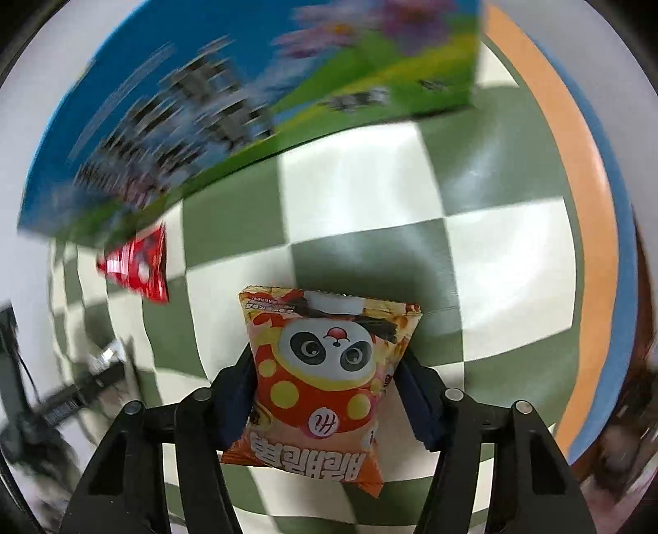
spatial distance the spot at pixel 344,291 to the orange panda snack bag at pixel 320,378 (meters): 0.051
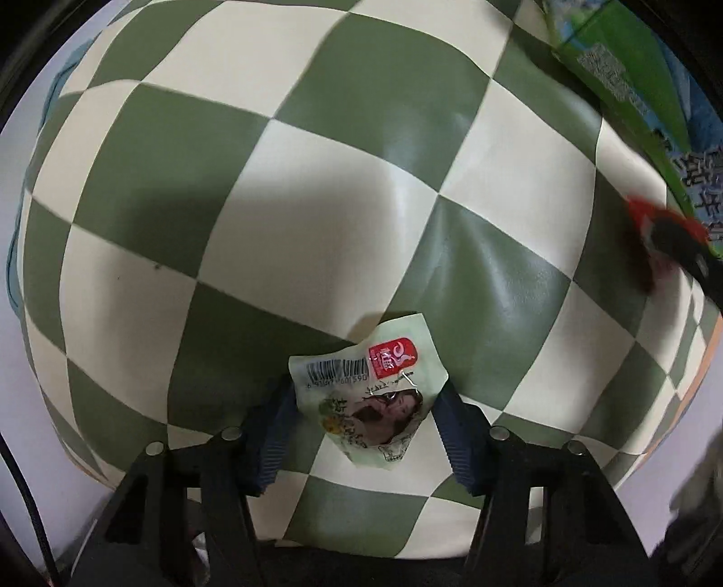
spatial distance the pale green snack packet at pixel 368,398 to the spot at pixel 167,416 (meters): 0.096
